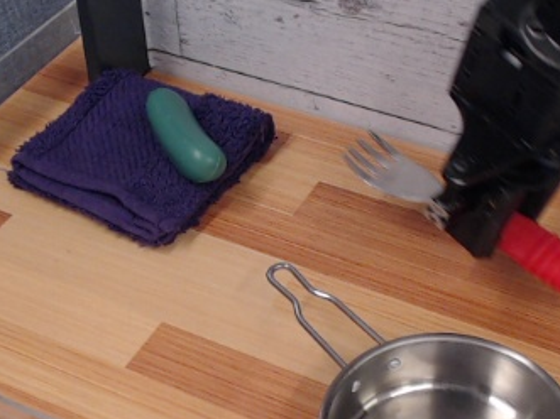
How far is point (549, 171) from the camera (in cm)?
44.4
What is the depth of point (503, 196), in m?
0.41
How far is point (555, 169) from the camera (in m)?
0.44
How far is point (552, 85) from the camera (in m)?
0.39
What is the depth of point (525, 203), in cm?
46.3
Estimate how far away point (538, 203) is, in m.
0.46
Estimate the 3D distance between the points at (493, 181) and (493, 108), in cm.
2.9
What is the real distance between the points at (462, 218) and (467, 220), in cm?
0.3
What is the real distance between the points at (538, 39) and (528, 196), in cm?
9.8
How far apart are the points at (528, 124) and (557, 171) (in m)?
0.04
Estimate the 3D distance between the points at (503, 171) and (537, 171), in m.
0.04
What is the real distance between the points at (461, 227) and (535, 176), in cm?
3.9
